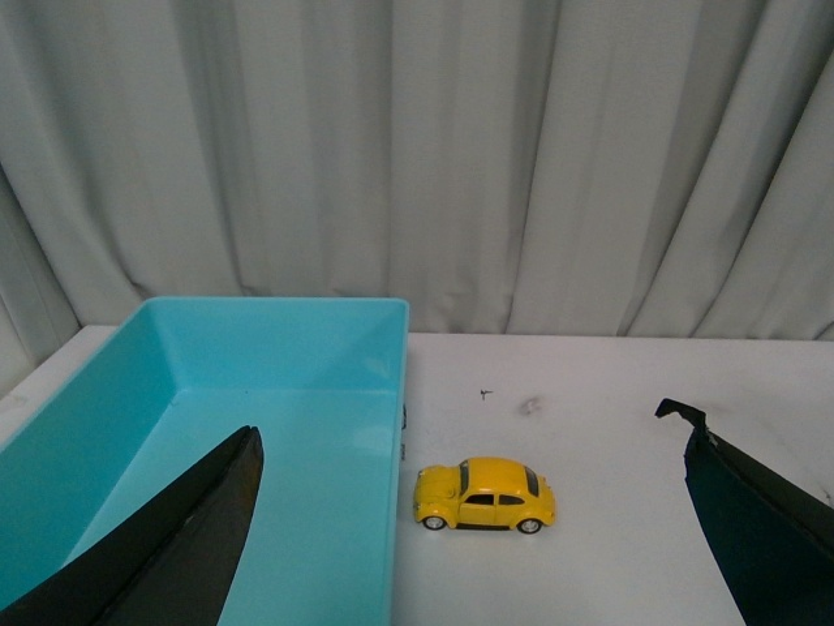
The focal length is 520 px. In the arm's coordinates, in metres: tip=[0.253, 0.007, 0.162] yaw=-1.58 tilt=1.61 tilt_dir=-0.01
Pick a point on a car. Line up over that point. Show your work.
Car: pixel (488, 492)
Spot straight below the gripper: below the image
Error right in the image ≈ 0.046 m
Error up in the image ≈ 0.186 m
Image right, in the arm's axes = (cos(yaw), sin(yaw)) = (cos(-1.58), sin(-1.58)) = (-0.009, -1.000)
Image up, in the arm's axes = (-sin(yaw), cos(yaw)) = (1.000, -0.009)
Move = error right * image right + error up * image up = 0.046 * (-0.009, -1.000) + 0.186 * (1.000, -0.009) = (0.186, -0.048) m
Target = tip + move = (0.253, 0.007) + (0.186, -0.048) = (0.439, -0.041) m
Distance to move = sqrt(0.186^2 + (-0.048)^2) = 0.192 m
Lined up already (within 0.02 m)? 0.192 >= 0.02, so no
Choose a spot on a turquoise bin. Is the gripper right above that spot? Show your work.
Turquoise bin: pixel (308, 371)
Spot straight below the gripper: below the image
Error right in the image ≈ -0.109 m
Error up in the image ≈ 0.345 m
Image right, in the arm's axes = (cos(yaw), sin(yaw)) = (cos(-1.58), sin(-1.58)) = (-0.009, -1.000)
Image up, in the arm's axes = (-sin(yaw), cos(yaw)) = (1.000, -0.009)
Move = error right * image right + error up * image up = -0.109 * (-0.009, -1.000) + 0.345 * (1.000, -0.009) = (0.346, 0.106) m
Target = tip + move = (0.253, 0.007) + (0.346, 0.106) = (0.599, 0.113) m
Distance to move = sqrt(0.346^2 + 0.106^2) = 0.362 m
Lined up (within 0.02 m)? 0.362 >= 0.02, so no
